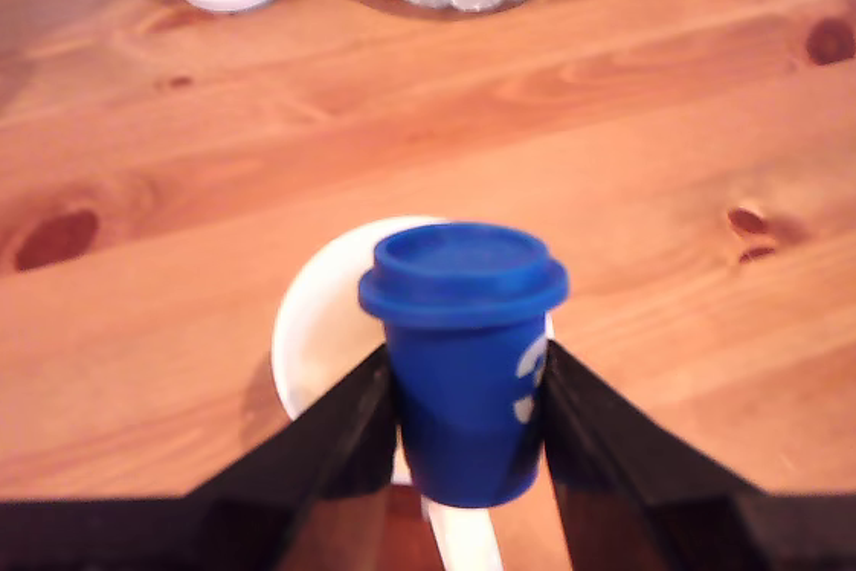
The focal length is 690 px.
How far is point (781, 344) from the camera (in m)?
0.281
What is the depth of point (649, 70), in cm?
37.2
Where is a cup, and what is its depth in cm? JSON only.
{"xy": [461, 295], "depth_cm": 9.9}
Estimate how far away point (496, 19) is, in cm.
40.0
